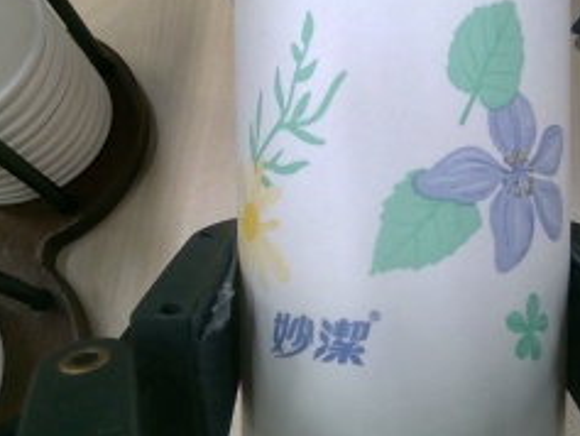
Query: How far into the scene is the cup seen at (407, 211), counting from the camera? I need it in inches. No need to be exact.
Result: 3 inches
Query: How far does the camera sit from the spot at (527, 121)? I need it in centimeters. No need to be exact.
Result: 7 centimeters
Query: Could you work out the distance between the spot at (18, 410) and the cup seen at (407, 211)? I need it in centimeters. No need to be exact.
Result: 17 centimeters
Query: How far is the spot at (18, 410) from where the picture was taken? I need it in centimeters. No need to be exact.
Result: 19 centimeters
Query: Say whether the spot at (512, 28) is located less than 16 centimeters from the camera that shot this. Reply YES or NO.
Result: YES
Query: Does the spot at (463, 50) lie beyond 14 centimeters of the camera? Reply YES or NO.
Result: NO
